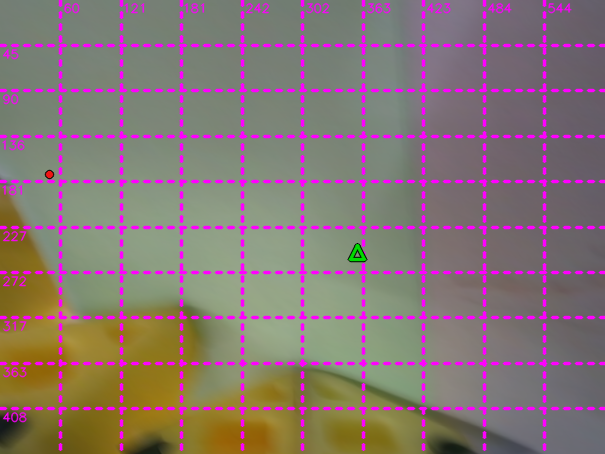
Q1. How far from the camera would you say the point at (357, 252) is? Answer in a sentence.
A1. I'd say 66 millimetres.

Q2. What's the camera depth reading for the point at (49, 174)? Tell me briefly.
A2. 78 millimetres or so.

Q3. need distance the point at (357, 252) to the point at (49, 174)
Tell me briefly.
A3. Best guess: 58 millimetres.

